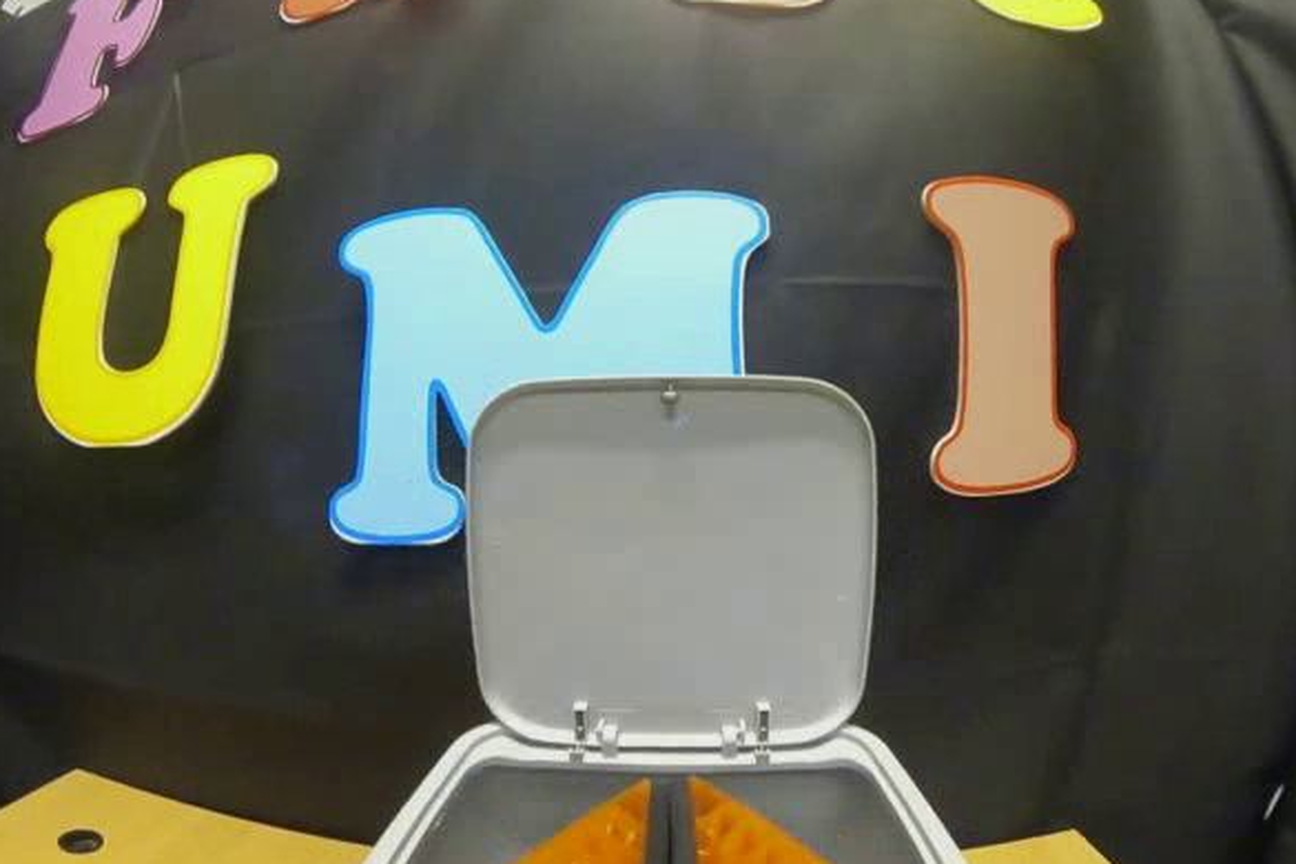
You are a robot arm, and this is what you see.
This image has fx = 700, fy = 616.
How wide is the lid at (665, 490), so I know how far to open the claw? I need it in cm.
18.4
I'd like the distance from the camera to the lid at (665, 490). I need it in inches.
11.9
